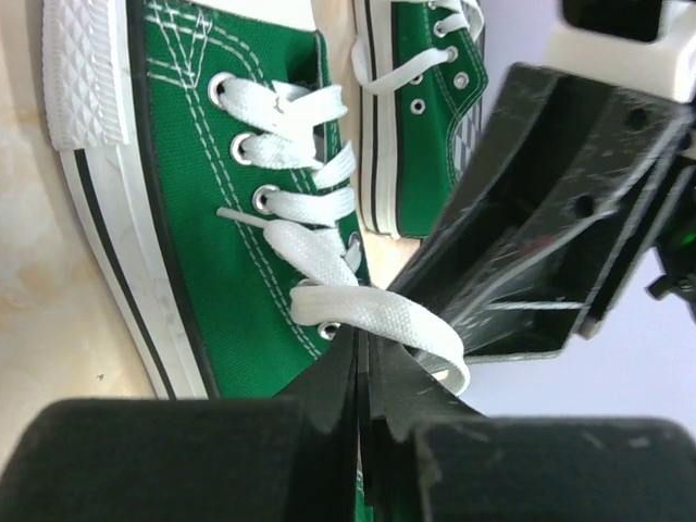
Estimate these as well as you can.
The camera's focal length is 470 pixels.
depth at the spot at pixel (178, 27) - 5 inches.
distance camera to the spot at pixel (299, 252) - 6 inches.
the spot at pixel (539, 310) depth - 7 inches.
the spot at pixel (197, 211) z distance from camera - 5 inches.
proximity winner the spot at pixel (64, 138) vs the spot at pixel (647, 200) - The spot at pixel (64, 138).
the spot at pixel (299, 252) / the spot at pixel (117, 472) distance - 4 inches.
